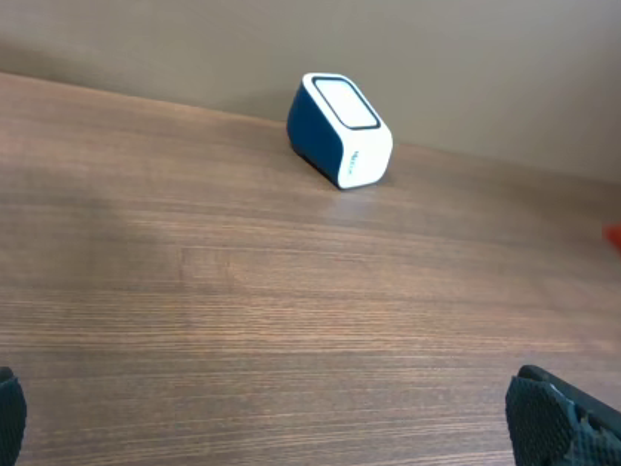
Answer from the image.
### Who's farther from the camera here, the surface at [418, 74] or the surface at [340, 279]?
surface at [418, 74]

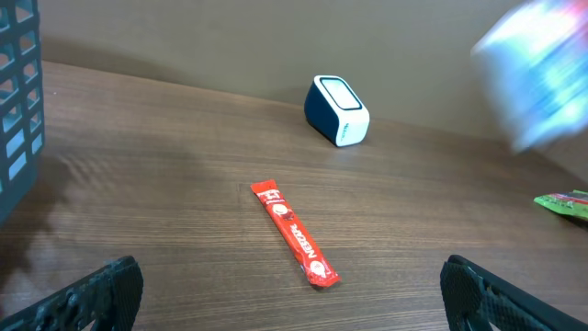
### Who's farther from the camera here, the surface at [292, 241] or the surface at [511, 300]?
surface at [292, 241]

